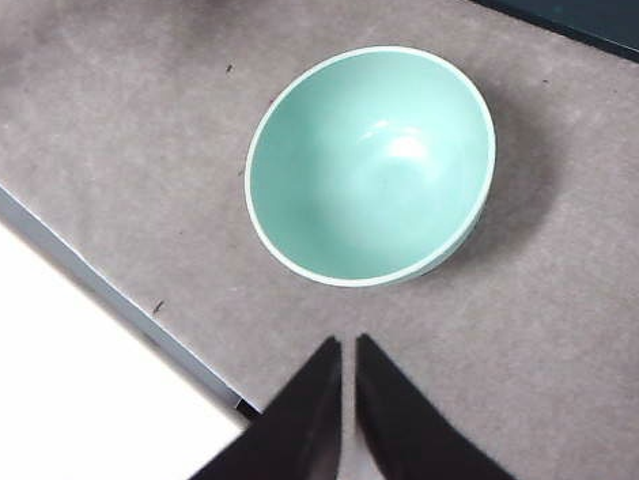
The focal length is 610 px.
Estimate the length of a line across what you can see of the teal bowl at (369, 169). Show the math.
Physical span ≈ 11.4 cm
Edges: (246, 166), (492, 166)
Span in the image = 492 - 246 = 246 px
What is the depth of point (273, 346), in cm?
32.5
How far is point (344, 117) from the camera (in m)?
0.323
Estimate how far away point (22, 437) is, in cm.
35.7
